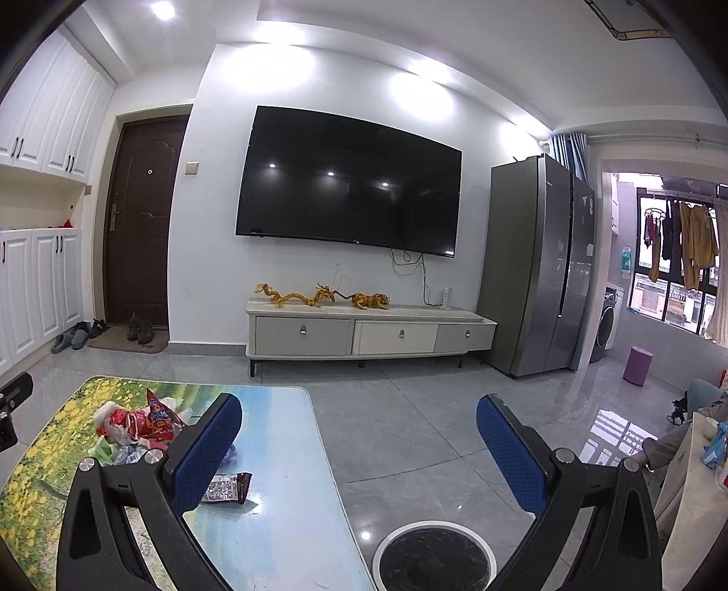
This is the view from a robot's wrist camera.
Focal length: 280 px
Query: Find the distance between the spot at pixel (305, 398) and the camera.
[A] 8 cm
[B] 30 cm
[C] 59 cm
[D] 15 cm
Result: [C] 59 cm
Query: Let me know the depth of the spot at pixel (139, 393).
[A] 211 cm
[B] 46 cm
[C] 99 cm
Result: [B] 46 cm
Query: Camera distance of the spot at pixel (459, 290)?
[A] 225 cm
[B] 115 cm
Result: [A] 225 cm
